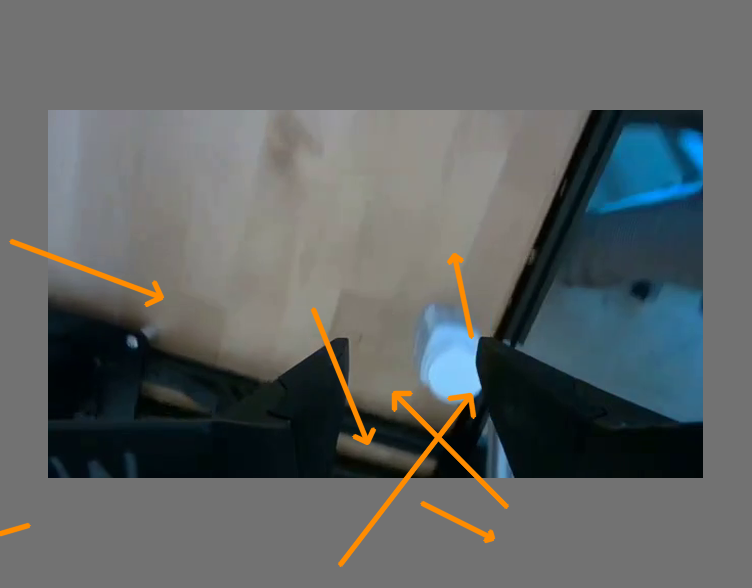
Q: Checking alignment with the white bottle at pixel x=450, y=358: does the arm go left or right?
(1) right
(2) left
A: (1)
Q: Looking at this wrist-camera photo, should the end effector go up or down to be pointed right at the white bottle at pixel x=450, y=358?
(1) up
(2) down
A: (2)
